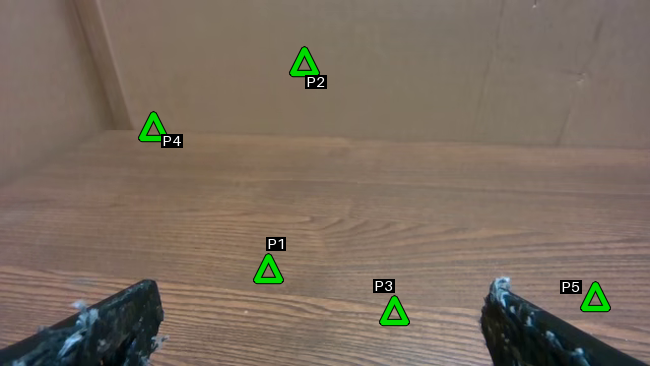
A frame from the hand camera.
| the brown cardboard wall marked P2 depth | 57.0 cm |
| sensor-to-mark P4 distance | 67.4 cm |
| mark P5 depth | 29.7 cm |
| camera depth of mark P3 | 28.8 cm |
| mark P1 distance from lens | 33.5 cm |
